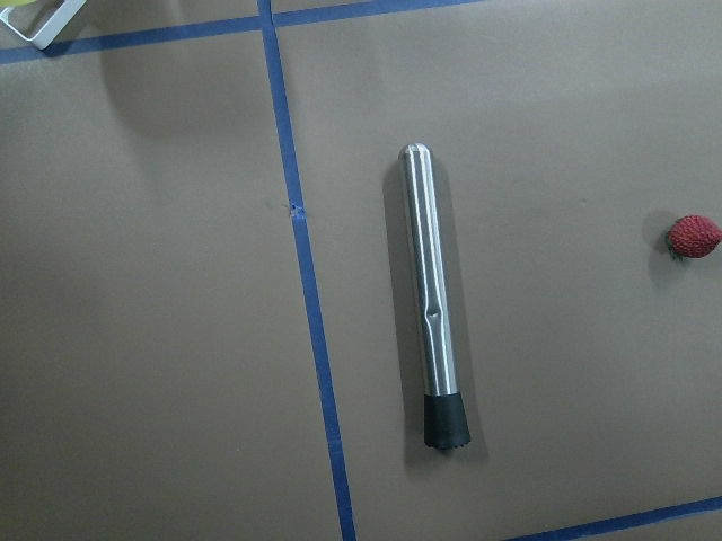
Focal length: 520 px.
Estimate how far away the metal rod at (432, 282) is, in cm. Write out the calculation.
Real size ≈ 20.8 cm
Endpoints: (420, 143), (448, 450)
Apparent size = √((448 - 420)² + (450 - 143)²) = 308 px
Distance = focal length · real size / apparent size = 520 · 20.8 / 308 = 35.1 cm
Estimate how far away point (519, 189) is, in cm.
37.9
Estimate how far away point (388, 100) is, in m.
0.37
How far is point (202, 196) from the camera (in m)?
0.36
